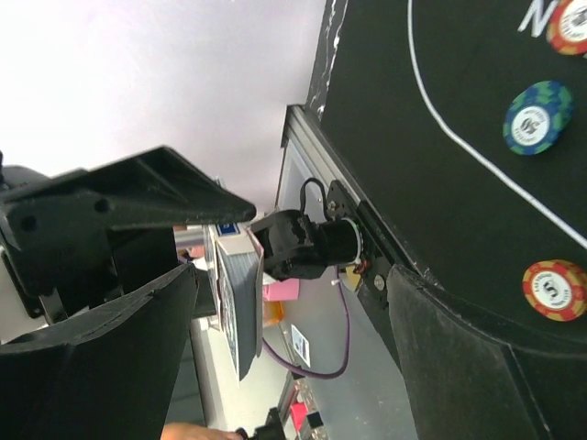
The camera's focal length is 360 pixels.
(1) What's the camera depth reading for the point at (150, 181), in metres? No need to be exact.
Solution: 0.22m or so.
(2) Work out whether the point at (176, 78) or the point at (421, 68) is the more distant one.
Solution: The point at (176, 78) is further away.
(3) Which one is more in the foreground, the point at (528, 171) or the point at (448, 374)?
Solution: Should be the point at (448, 374).
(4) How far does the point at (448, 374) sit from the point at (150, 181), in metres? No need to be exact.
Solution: About 0.19m, straight-line.
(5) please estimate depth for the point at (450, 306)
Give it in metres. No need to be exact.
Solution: Around 0.10m.
